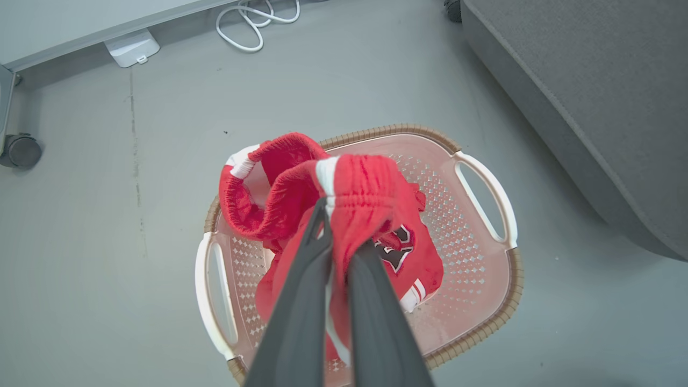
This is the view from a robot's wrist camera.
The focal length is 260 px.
A string stretched from the surface at (557, 187) to the surface at (606, 16) would measure 271 millimeters.
The distance from the camera to the surface at (217, 57) is 549 millimeters.
The surface at (545, 328) lies at roughly 363 millimeters from the camera.
